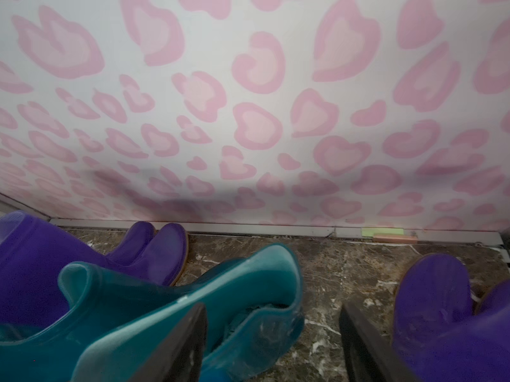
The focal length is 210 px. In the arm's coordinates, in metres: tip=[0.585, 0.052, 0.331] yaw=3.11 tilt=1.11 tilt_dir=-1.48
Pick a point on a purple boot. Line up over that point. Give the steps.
Purple boot: at (44, 253)
Going straight down, the gripper lands at: (317, 348)
Offset right in the picture ≈ -0.311 m
Offset up in the picture ≈ 0.081 m
Picture right, in the arm's axes = (cos(yaw), sin(yaw)) = (cos(3.11), sin(3.11)) = (-1.000, 0.032)
Picture up, in the arm's axes = (-sin(yaw), cos(yaw)) = (-0.032, -1.000)
Move = offset right × picture right + offset up × picture up = -0.311 × (-1.000, 0.032) + 0.081 × (-0.032, -1.000) = (0.308, -0.091) m
New position = tip + move = (0.585, 0.052) + (0.308, -0.091) = (0.893, -0.039) m
Distance to move = √(0.308² + (-0.091)²) = 0.321 m
Already lined up (within 0.02 m)? 0.321 ≥ 0.02, so no
